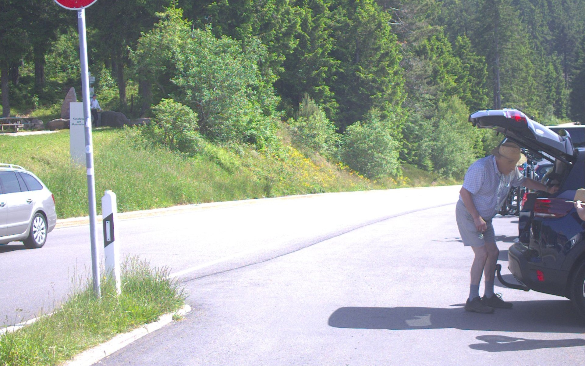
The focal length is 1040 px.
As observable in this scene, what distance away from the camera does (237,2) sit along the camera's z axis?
59841 millimetres

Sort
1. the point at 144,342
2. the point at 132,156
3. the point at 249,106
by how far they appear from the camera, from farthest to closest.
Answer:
the point at 249,106, the point at 132,156, the point at 144,342

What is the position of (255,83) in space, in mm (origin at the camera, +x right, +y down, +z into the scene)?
(-1693, -4612, 50511)

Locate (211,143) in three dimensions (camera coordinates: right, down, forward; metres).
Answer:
(-3.58, -1.61, 47.56)

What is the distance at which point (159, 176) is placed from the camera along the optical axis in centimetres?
3973

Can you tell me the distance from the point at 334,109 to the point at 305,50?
483 centimetres

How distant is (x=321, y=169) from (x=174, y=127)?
16.7 meters

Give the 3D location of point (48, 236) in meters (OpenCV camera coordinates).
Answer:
(-4.25, 1.00, 18.31)

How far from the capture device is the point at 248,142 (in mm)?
55735

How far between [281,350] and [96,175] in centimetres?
2654

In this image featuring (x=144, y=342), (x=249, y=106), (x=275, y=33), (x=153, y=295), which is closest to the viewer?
(x=144, y=342)

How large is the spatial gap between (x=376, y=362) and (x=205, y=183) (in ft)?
115

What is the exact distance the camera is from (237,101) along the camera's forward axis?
51187 millimetres

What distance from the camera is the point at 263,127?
187 ft

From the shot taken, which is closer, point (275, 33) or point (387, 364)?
point (387, 364)

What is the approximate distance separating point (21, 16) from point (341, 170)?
2261 cm

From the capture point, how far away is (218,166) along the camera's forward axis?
4648 centimetres

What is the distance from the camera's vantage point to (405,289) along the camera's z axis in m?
12.0

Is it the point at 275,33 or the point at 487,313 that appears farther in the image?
the point at 275,33

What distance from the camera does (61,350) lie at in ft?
24.3

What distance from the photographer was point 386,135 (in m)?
72.1

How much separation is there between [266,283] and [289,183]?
41.4 metres

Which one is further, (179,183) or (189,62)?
(189,62)
